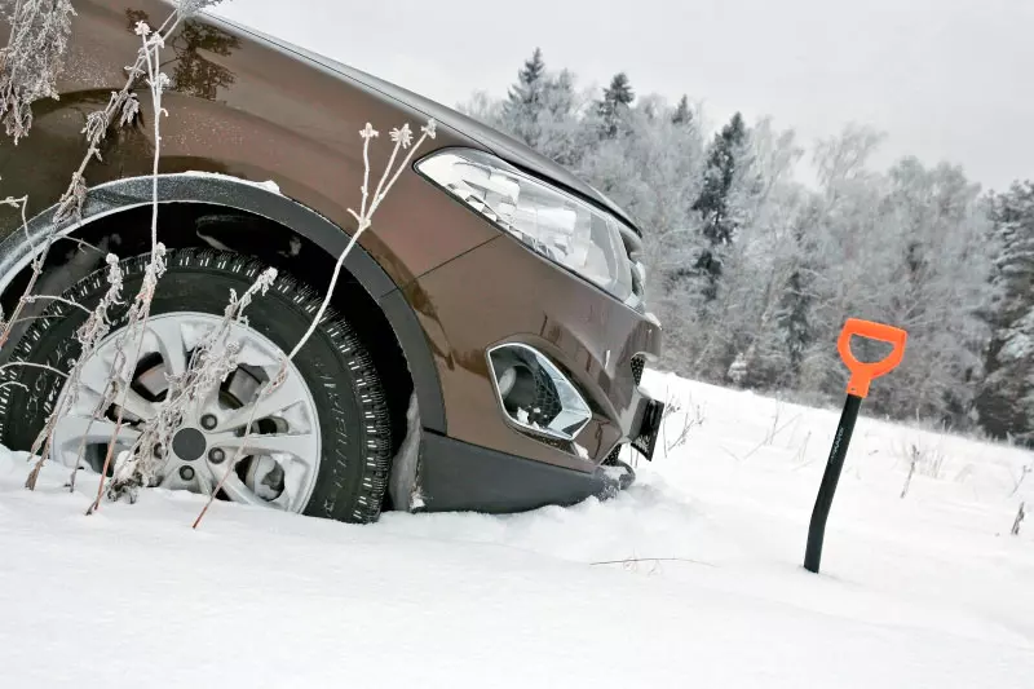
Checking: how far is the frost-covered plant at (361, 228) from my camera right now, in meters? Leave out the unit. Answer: 1.184
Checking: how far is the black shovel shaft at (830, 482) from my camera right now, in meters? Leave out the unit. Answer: 1.693
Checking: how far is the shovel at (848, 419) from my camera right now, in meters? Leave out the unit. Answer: 1.712
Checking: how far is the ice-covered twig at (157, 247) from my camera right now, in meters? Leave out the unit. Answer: 1.133
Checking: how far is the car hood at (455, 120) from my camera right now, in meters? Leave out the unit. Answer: 1.539
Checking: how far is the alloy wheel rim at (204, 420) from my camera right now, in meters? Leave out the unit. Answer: 1.315
